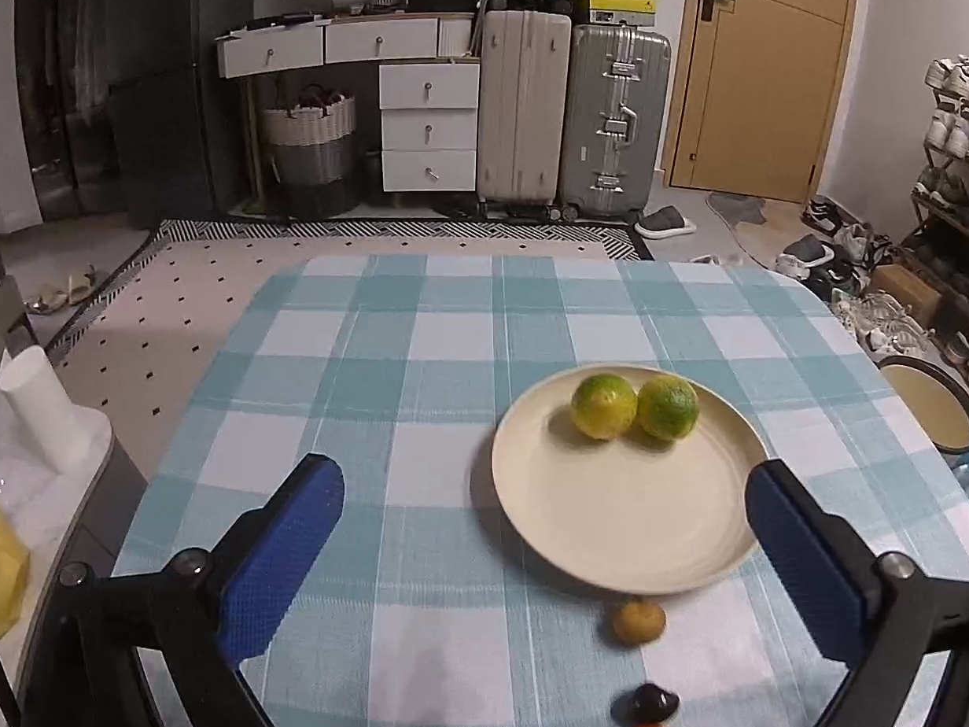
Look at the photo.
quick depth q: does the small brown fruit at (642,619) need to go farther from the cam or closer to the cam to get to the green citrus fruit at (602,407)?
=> Farther.
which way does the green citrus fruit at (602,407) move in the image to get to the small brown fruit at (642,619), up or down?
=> Down.
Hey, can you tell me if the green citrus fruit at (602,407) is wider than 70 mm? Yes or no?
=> No.
